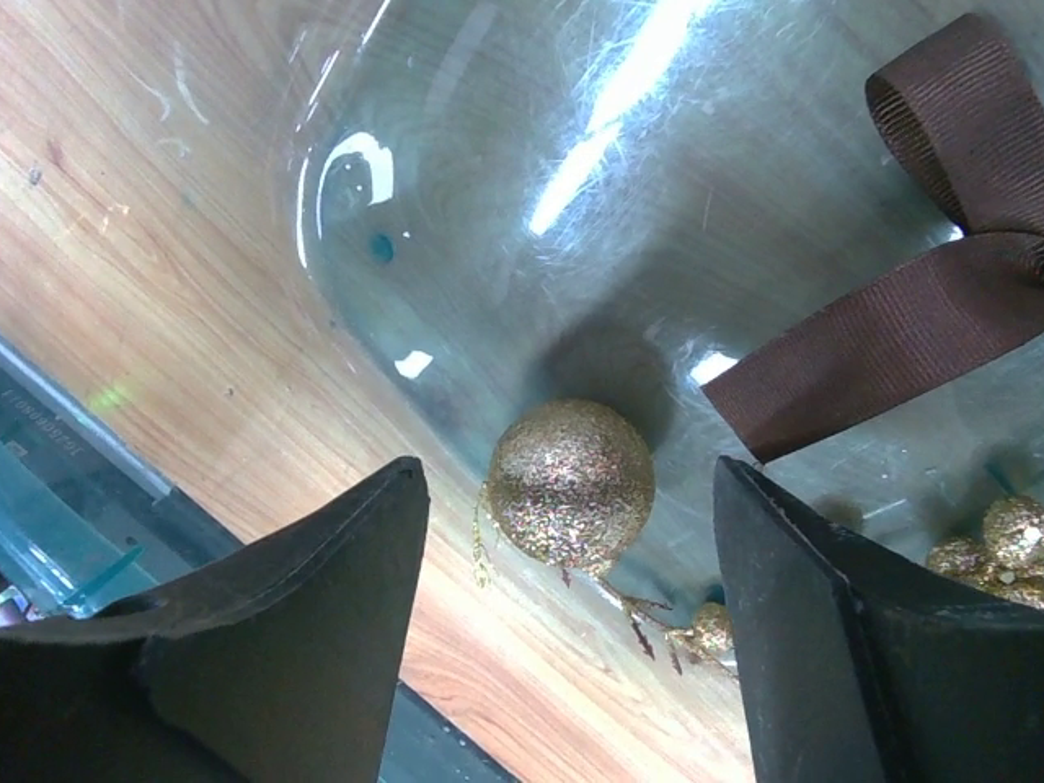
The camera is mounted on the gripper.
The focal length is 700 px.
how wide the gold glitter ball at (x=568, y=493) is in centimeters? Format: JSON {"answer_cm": 3.7}
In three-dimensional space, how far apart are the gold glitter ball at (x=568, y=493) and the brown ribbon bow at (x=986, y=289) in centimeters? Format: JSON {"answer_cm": 8.6}
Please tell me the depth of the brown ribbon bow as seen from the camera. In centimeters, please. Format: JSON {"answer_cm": 10.5}
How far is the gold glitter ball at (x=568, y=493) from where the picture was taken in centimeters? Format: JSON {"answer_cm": 14.9}
